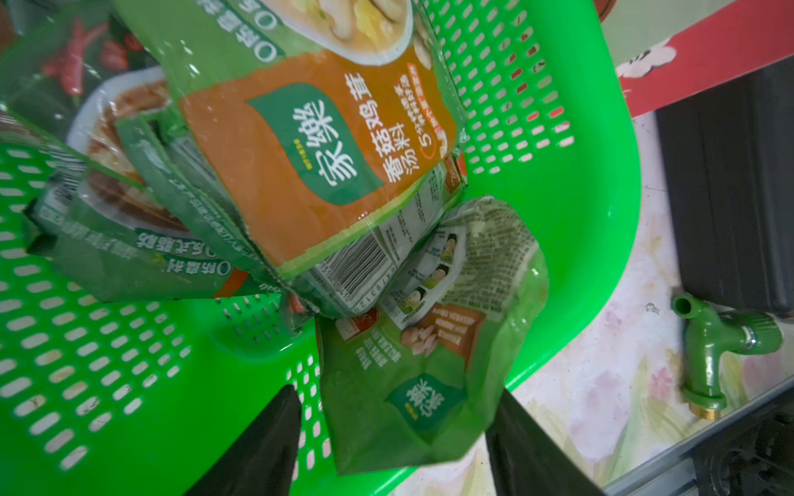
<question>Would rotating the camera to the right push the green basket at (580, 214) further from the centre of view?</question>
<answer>no</answer>
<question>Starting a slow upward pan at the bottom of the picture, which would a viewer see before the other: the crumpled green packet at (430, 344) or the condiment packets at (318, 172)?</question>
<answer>the crumpled green packet</answer>
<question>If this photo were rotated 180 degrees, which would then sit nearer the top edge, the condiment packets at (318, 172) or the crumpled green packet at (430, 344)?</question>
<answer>the crumpled green packet</answer>
